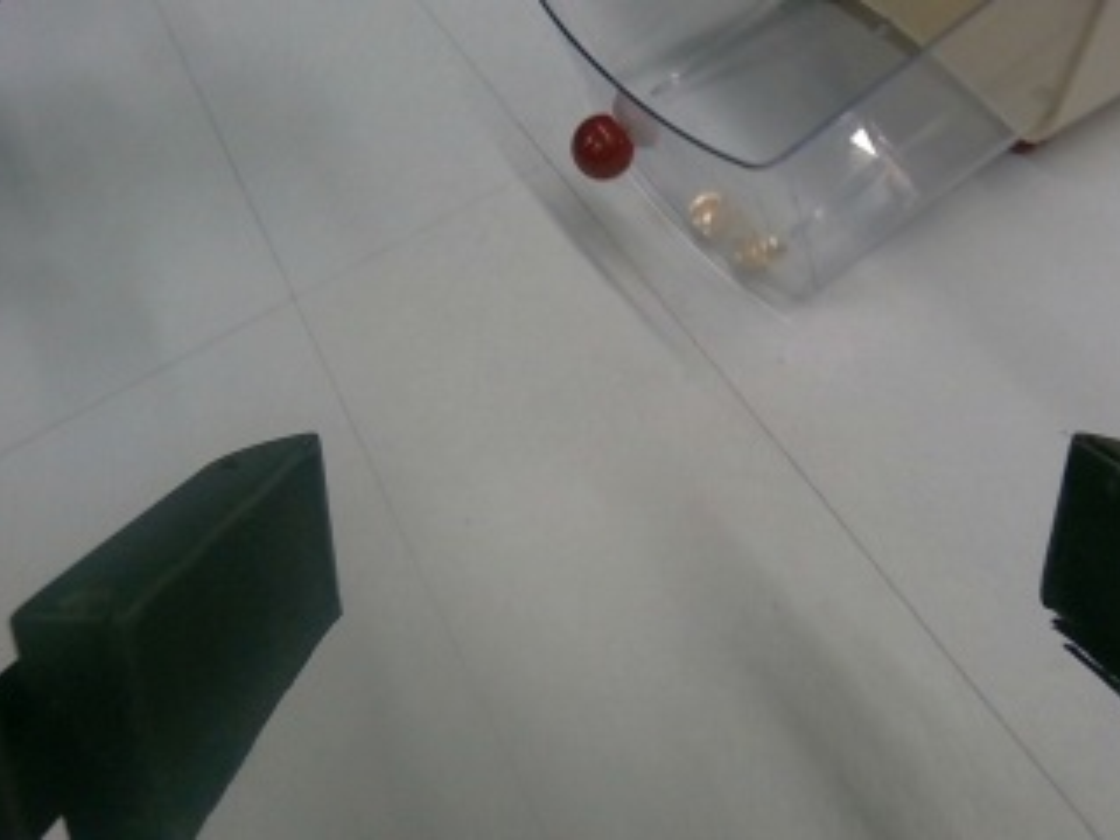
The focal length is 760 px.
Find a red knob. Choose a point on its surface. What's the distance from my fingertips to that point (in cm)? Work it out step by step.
Where the fingertips would meet: pixel (678, 463), depth ≈ 11.2 cm
Red knob: pixel (600, 141), depth ≈ 20.1 cm
Ahead = object depth − fingertip depth = 20.1 − 11.2 = 8.9 cm
Right of the fingertips ≈ -1.4 cm
Down from the fingertips ≈ -8.0 cm
Straight-line distance = √(ahead² + right² + down²) = √(8.9² + (-1.4)² + (-8.0)²) = 12.0 cm
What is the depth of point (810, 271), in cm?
21.2
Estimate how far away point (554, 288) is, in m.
0.223
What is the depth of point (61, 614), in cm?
5.7
